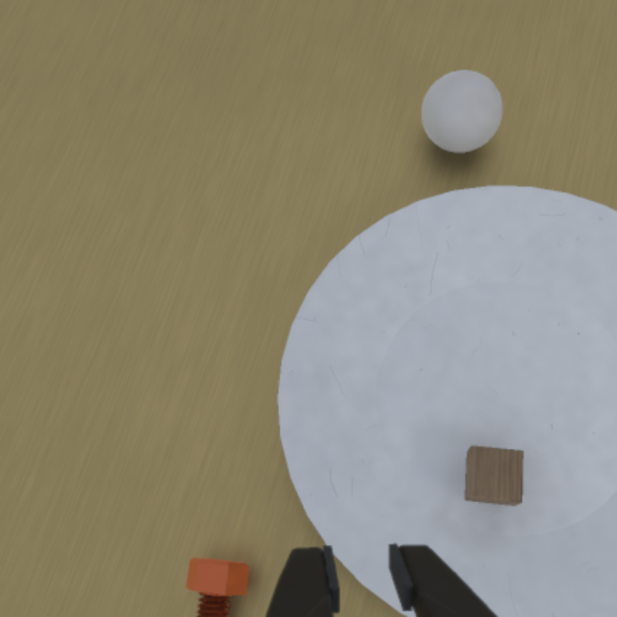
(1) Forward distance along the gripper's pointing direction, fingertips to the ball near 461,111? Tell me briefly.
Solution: 250mm or so.
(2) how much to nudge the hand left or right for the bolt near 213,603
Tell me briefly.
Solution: 42mm left, more or less.
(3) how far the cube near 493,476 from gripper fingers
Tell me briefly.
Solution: It's 201mm.
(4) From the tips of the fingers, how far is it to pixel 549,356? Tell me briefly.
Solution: Estimated at 250mm.
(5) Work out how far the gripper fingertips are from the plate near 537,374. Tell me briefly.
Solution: roughly 245mm
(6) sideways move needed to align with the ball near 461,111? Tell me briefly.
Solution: Roughly 84mm right.
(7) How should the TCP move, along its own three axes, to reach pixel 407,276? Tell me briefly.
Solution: You'd move 57mm right, 24mm up and 243mm forward.
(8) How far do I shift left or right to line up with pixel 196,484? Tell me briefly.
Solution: About 53mm left, I think.
